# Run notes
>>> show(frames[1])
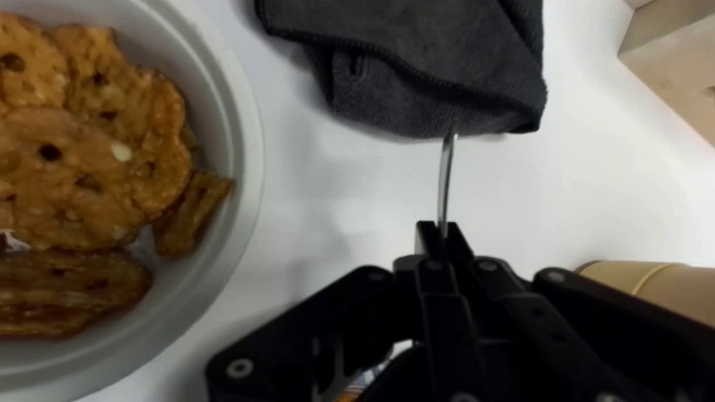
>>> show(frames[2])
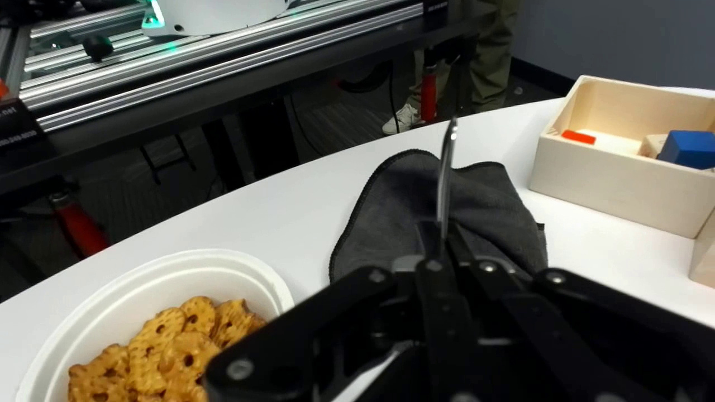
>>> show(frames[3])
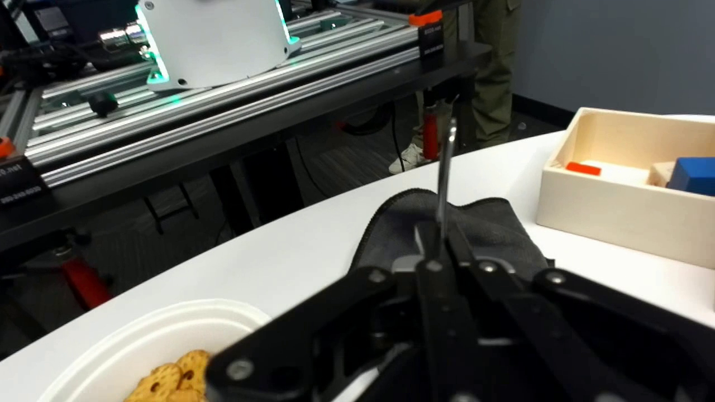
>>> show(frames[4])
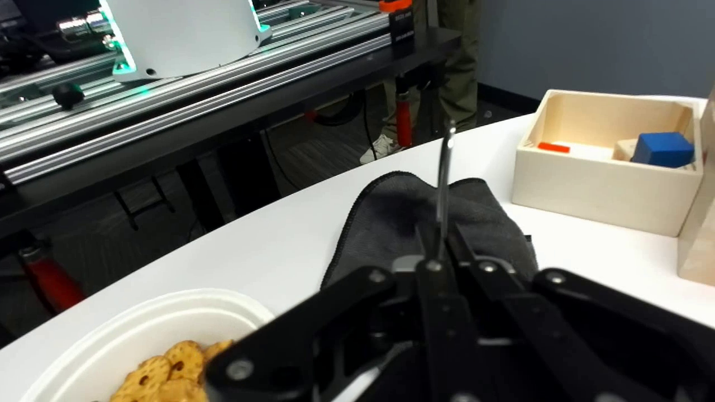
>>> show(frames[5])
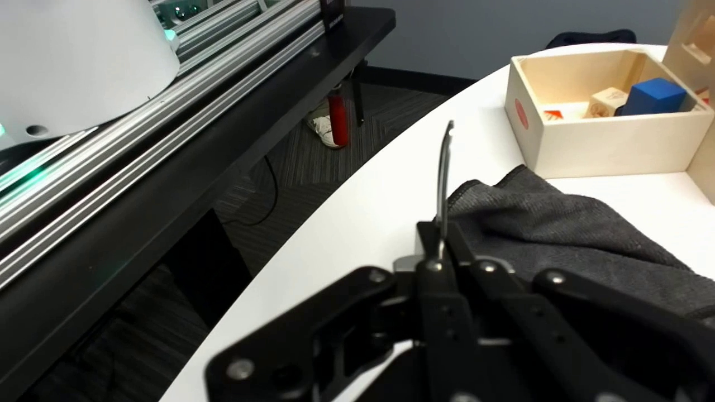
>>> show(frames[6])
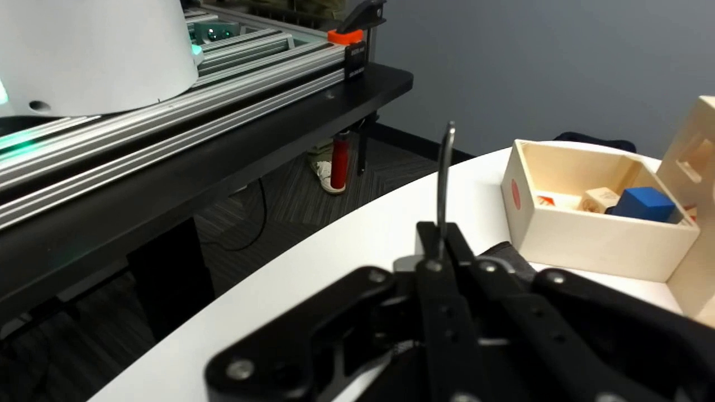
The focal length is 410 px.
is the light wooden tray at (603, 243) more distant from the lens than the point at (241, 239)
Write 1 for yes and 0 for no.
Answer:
0
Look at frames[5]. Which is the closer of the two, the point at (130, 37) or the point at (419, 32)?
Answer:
The point at (130, 37)
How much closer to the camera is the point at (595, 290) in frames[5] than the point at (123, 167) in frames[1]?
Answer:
1.3in
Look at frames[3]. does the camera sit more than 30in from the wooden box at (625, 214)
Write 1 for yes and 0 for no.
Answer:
0
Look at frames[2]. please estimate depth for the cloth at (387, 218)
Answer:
~13.6in
